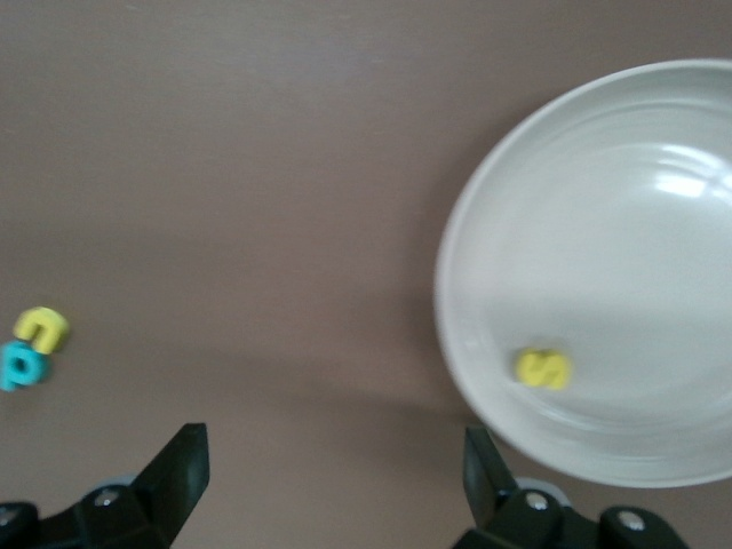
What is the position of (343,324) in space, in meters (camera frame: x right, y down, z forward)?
(-0.014, 0.027, 0.249)

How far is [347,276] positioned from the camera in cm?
24.3

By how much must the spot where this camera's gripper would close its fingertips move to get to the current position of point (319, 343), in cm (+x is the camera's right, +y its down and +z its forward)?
(-1.7, -2.1, 8.9)

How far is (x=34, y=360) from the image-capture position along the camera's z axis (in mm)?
272

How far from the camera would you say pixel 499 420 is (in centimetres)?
22.5

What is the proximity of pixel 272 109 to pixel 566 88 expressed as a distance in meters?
0.146

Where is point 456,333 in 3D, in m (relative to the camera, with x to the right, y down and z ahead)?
(0.044, 0.029, 0.222)

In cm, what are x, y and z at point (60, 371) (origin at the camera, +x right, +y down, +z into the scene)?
(-19.7, 6.1, 28.0)

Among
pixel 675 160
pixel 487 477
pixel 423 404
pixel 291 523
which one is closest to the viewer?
pixel 487 477

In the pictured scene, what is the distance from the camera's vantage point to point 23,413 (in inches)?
11.41

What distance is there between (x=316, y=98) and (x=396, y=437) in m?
0.193

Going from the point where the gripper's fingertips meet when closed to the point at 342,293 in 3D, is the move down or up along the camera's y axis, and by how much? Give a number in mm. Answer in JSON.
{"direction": "up", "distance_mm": 50}

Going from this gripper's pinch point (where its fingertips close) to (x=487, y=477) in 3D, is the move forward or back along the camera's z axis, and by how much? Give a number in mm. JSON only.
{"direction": "back", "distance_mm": 47}

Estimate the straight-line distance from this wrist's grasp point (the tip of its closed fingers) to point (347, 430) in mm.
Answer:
103

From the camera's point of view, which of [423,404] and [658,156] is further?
[423,404]

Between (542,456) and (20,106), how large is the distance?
13.50 inches

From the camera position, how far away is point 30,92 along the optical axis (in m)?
0.245

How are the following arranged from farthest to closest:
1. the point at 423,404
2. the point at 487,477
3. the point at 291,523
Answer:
1. the point at 291,523
2. the point at 423,404
3. the point at 487,477

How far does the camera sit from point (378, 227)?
0.235 meters

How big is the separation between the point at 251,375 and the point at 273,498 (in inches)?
3.28

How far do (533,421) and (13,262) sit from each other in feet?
1.043

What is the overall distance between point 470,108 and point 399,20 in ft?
0.180

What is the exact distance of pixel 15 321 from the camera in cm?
27.7

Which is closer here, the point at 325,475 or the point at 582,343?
the point at 582,343

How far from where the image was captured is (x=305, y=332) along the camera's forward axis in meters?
0.253

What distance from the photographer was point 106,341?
0.271 meters
